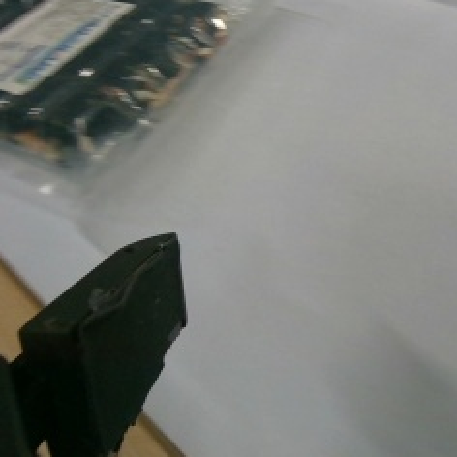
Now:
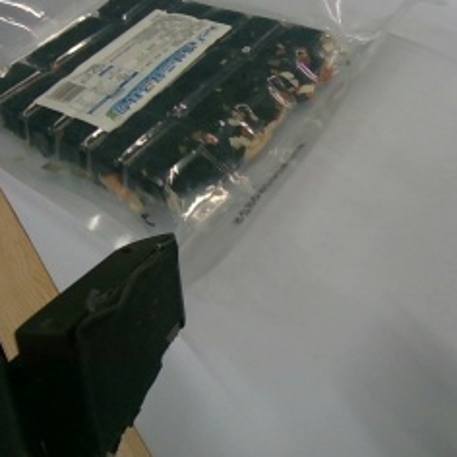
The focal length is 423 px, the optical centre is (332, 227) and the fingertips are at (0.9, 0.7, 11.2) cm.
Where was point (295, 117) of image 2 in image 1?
[195, 75]
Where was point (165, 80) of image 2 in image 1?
[73, 50]
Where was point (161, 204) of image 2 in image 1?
[73, 148]
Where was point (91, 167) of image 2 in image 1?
[4, 127]
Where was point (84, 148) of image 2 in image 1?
out of view
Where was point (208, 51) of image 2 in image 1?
[114, 25]
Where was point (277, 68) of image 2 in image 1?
[176, 35]
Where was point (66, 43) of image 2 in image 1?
out of view
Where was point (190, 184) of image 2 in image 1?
[101, 129]
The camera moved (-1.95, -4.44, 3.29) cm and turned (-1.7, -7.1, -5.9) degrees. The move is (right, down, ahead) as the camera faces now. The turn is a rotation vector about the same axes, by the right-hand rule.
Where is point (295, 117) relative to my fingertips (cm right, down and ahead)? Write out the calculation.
Same point in image 1: (195, 75)
Lens distortion: small
Corrected for the turn = (195, 75) rotated by (1.7, 7.1, 5.9) degrees = (266, 55)
Shift in y = 55 - 117 = -62 px
Pixels from centre = 55 - 227 = -172 px
Depth = (focal length × move down - pixels from centre × move ahead) / shift = (423 × (-4.44) - (-172) × 3.29) / (-62) = (-1878.12 - (-565.88)) / (-62) = -1312.24 / (-62) = 21.2 cm
Right of the camera = (x - centre x) × depth / focal length = (295 - 332) × 21.2 / 423 = -1.9 cm
Down from the camera = (y - centre y) × depth / focal length = (117 - 227) × 21.2 / 423 = -5.5 cm
From the fingertips = (right, down, depth) - fingertips = (-1.9, -5.5, 21.2) - (0.9, 0.7, 11.2) = (-2.8, -6.2, 10.0) cm
Is that point where the fingertips would close? no
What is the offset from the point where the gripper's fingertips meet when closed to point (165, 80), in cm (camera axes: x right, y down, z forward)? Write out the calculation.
Same point in image 1: (73, 50)
Lens distortion: small
Corrected for the turn = (73, 50) rotated by (1.7, 7.1, 5.9) degrees = (156, 25)
Shift in y = 25 - 80 = -55 px
Pixels from centre = 25 - 227 = -202 px
Depth = (focal length × move down - pixels from centre × move ahead) / shift = (423 × (-4.44) - (-202) × 3.29) / (-55) = (-1878.12 - (-664.58)) / (-55) = -1213.54 / (-55) = 22.1 cm
Right of the camera = (x - centre x) × depth / focal length = (165 - 332) × 22.1 / 423 = -8.7 cm
Down from the camera = (y - centre y) × depth / focal length = (80 - 227) × 22.1 / 423 = -7.7 cm
From the fingertips = (right, down, depth) - fingertips = (-8.7, -7.7, 22.1) - (0.9, 0.7, 11.2) = (-9.6, -8.4, 10.9) cm
Is that point where the fingertips would close? no
